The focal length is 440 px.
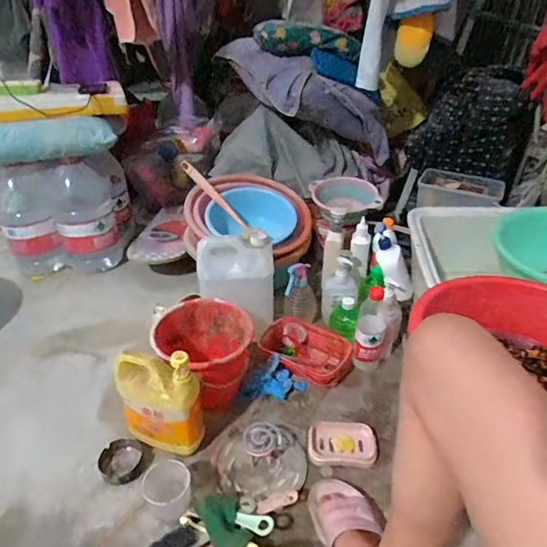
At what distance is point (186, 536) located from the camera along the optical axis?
70.8 cm

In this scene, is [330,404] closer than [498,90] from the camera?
Yes

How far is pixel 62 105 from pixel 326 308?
0.862 meters

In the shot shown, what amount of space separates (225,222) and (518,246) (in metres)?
0.780

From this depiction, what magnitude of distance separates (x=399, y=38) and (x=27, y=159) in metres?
1.041

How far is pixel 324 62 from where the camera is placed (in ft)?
4.430

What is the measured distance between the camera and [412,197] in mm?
1431

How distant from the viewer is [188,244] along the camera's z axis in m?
1.240

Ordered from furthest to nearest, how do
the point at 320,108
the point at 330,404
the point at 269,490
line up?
the point at 320,108, the point at 330,404, the point at 269,490

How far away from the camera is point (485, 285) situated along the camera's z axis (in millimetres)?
817

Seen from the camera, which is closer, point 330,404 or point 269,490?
point 269,490

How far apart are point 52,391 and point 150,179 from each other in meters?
0.884

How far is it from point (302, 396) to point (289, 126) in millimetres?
829

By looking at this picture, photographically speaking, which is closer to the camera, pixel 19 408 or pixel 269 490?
pixel 269 490

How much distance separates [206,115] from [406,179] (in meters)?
0.914

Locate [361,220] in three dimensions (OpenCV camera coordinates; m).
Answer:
(0.247, -0.150, 1.246)

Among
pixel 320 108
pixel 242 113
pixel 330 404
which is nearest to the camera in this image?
pixel 330 404

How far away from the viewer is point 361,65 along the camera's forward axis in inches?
48.30

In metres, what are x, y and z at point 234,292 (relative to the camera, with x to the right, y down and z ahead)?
(-0.089, 0.044, 1.015)

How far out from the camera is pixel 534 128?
1.262 m

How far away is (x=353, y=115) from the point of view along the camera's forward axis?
1.278 meters

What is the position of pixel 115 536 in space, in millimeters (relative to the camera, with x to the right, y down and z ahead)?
(-261, 434, 730)

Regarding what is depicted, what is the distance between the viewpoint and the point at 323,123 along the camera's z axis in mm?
1315
